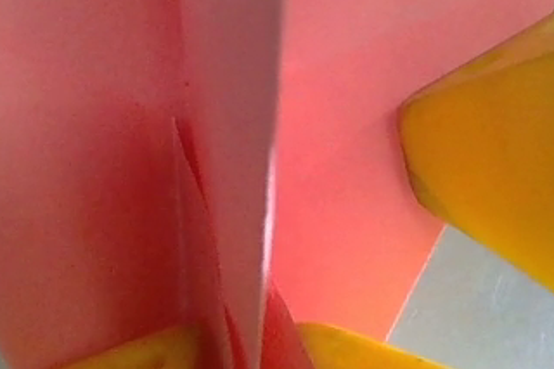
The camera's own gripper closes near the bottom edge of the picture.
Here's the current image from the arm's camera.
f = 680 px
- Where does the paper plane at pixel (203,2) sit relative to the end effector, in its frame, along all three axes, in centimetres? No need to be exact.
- Left 1 cm, up 4 cm, forward 2 cm
